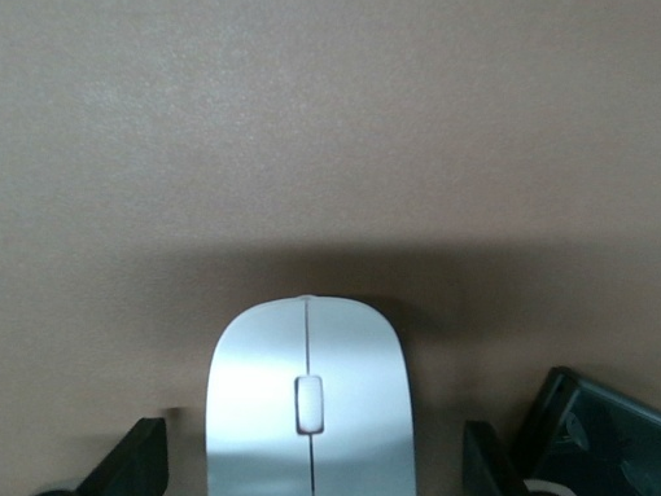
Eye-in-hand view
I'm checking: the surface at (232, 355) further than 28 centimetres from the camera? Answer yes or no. No
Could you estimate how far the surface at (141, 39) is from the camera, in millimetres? 142 millimetres
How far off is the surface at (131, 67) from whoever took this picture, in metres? 0.143 metres
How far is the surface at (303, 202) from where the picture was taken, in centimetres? 15.0 centimetres
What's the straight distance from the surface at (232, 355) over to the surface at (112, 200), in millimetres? 58 millimetres
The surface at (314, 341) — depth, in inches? 5.4 inches
